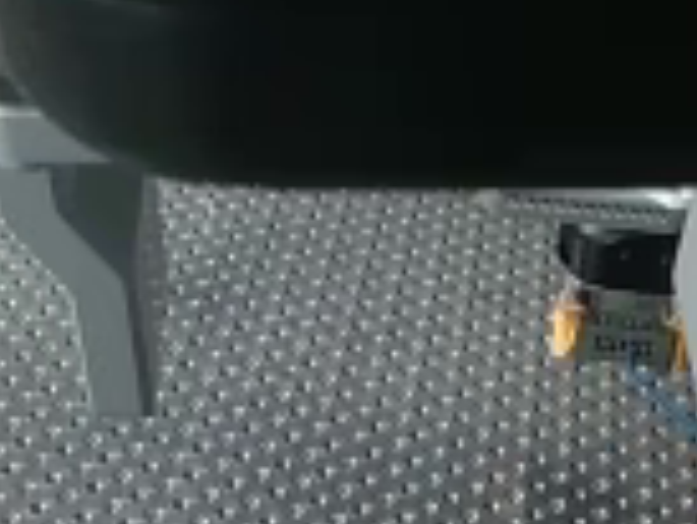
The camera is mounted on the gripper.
Q1. Report the depth value at the point at (384, 297). Use a full sentence.
A1. The z-distance from the camera to the point at (384, 297) is 85.1 cm.

Q2. Report the depth value at the point at (170, 246). Use a full sentence.
A2. The z-distance from the camera to the point at (170, 246) is 86.3 cm.

Q3. Report the depth value at the point at (73, 419). Use a full sentence.
A3. The z-distance from the camera to the point at (73, 419) is 72.9 cm.

